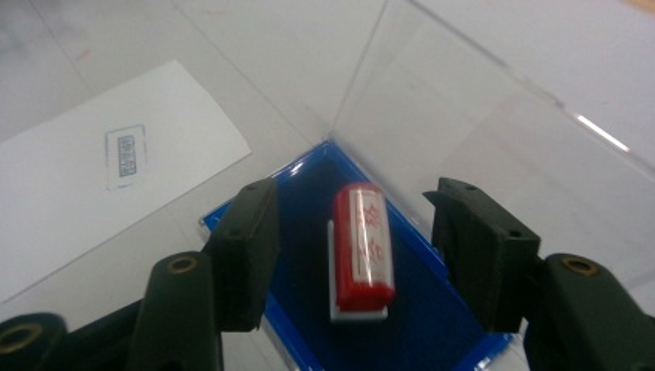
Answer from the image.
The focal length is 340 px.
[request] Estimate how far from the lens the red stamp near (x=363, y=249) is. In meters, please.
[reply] The depth is 0.135 meters.
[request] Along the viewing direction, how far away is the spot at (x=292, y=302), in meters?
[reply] About 0.153 meters from the camera.
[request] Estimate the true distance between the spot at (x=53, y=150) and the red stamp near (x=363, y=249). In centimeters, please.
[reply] About 20.4 centimeters, straight-line.
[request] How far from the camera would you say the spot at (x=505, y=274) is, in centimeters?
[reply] About 7.2 centimeters from the camera.
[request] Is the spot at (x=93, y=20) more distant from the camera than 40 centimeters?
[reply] No
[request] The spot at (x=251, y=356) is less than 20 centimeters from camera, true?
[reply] Yes
